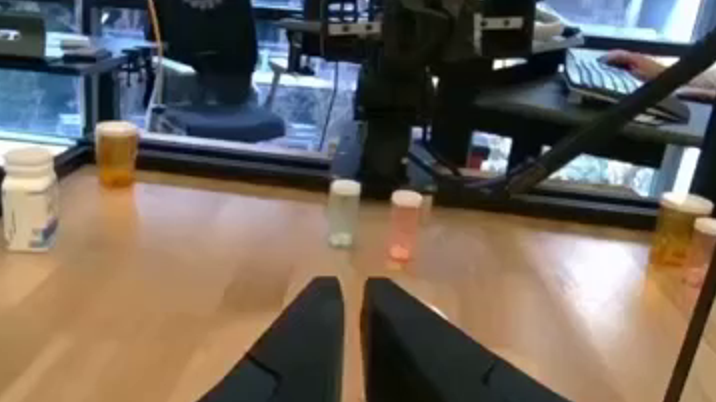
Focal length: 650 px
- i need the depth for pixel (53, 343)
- 41.0 centimetres
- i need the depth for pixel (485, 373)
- 7.2 centimetres
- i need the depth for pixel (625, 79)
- 113.4 centimetres
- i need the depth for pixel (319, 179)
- 77.6 centimetres
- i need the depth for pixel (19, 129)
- 297.9 centimetres
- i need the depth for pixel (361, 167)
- 75.6 centimetres
